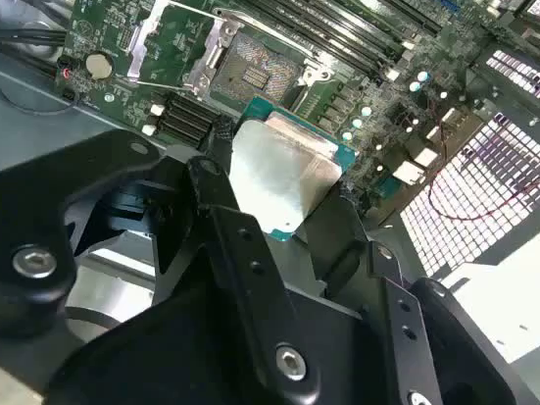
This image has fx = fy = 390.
In the actual world, the cpu cover located at (167, 45) is how far from point (447, 28)?
[a] 181.9 cm [b] 43.3 cm [c] 21.1 cm [d] 88.7 cm
c
Range to the cpu cover located at (167, 45)?
[a] 54.3 cm [b] 29.2 cm
b
For this photo, is point (447, 28) or point (228, 226) closer to the camera?
[a] point (228, 226) [b] point (447, 28)
a
What's the z-distance of point (409, 28) from the camera?
[a] 62.1 cm [b] 28.4 cm [c] 13.0 cm [d] 6.0 cm
b
Find out if point (12, 204) is farther than 5 cm from the camera
[a] Yes [b] No
a
does point (283, 194) sit closer to the lens than point (388, 307) does
[a] Yes [b] No
b
Compute the depth of point (43, 57) in camera coordinates.
[a] 43.5 cm [b] 31.0 cm
b
